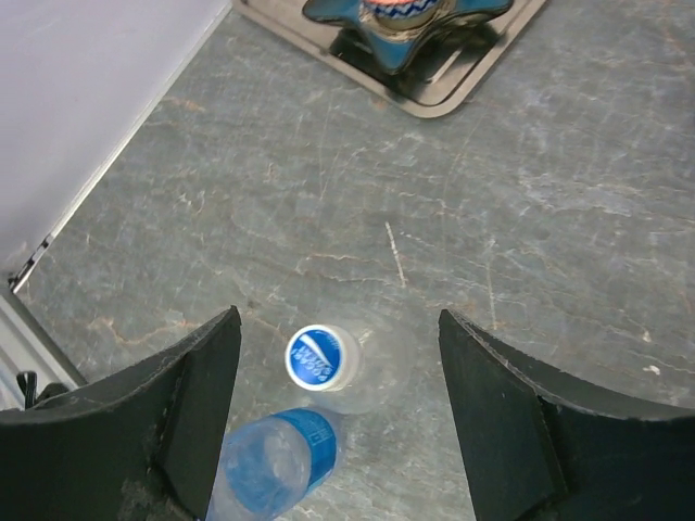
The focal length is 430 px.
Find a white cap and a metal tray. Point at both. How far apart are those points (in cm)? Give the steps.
White cap: pixel (321, 353), depth ≈ 19.0 cm
Metal tray: pixel (454, 62), depth ≈ 44.3 cm
Gap across the image ≈ 28.0 cm
Depth gap = 44.3 - 19.0 = 25.3 cm
Straight-line distance = √(gap across the image² + depth gap²) = √(28.0² + 25.3²) = 37.7 cm
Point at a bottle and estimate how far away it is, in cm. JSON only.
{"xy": [274, 460], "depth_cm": 24.4}
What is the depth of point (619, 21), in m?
0.41
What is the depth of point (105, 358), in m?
0.47
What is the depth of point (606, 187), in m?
0.38
